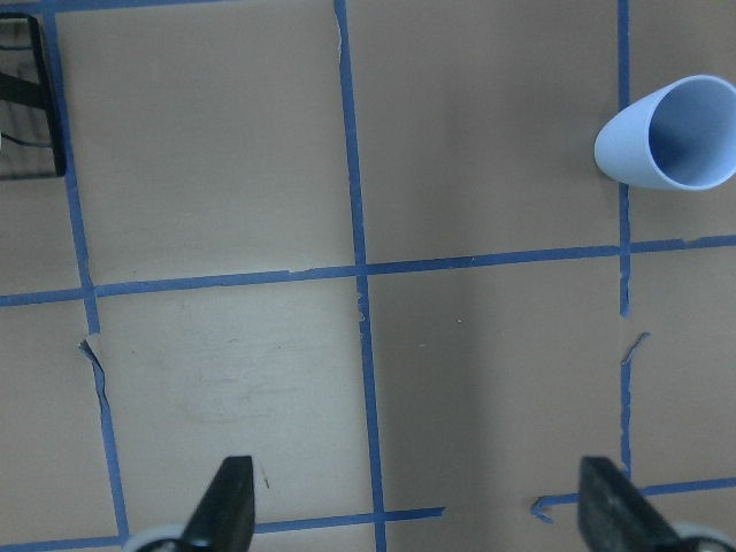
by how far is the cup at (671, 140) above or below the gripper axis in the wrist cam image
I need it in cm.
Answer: 13.9 centimeters up
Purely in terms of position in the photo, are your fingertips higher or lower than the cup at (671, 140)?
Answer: lower
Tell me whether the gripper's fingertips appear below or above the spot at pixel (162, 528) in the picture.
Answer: above
